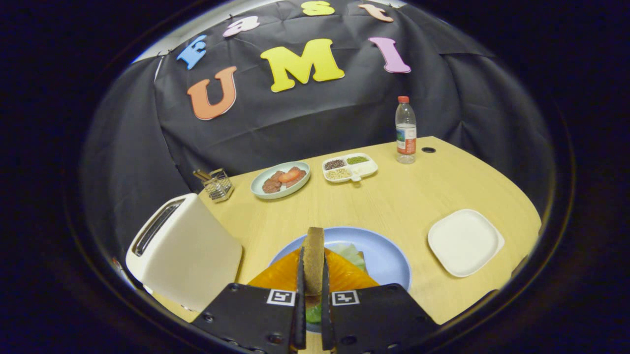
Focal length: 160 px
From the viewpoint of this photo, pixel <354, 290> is 6 cm away.
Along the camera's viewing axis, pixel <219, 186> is 47 cm out.
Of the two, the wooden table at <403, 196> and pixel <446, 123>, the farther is pixel <446, 123>.
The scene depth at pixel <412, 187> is 34 cm.
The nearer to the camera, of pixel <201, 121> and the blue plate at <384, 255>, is the blue plate at <384, 255>.
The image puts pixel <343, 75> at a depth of 59 cm.
